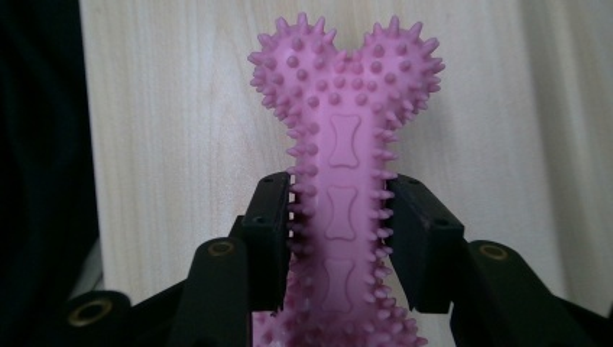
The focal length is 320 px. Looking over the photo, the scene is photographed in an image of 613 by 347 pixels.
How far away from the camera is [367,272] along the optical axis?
0.249 ft

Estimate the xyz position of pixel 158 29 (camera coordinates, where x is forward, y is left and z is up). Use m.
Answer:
(0.149, 0.071, 0.069)

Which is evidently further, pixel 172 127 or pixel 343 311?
pixel 172 127

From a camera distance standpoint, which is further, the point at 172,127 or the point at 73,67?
the point at 73,67

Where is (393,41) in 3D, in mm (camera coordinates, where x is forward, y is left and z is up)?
(80, -23, 34)

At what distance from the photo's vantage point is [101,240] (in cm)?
14.6

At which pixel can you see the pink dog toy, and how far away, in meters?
[346, 180], 0.077 meters

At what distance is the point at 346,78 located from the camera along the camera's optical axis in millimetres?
80

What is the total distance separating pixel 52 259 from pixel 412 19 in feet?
0.850

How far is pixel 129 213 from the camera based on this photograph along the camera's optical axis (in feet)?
0.478

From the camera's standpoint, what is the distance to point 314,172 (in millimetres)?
79

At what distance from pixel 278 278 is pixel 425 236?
0.034m

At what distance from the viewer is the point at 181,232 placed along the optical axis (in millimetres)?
143

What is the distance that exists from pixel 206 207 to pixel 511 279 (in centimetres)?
11.9

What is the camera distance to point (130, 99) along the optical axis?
149 mm

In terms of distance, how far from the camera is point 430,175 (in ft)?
0.436

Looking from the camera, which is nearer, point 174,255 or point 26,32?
point 174,255

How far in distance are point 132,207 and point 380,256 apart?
120 mm
